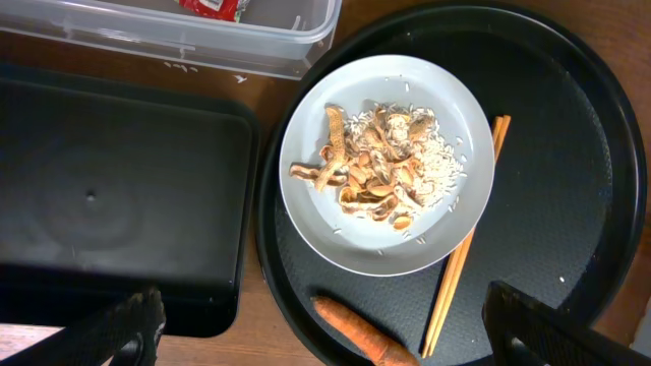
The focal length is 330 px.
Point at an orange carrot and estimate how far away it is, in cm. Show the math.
Location: (338, 316)
Opposite edges: (355, 344), (370, 324)
Size in pixels = √((370 - 355)² + (344 - 324)²) = 25 px
Physical size ≈ 2.3 cm
Depth = focal length · physical size / size in pixels = 330 · 2.3 / 25 = 30.4 cm
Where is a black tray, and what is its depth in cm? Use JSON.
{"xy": [554, 243], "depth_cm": 32.7}
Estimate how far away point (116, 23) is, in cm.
23.7
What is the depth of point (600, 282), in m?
0.330
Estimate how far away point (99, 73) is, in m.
0.262
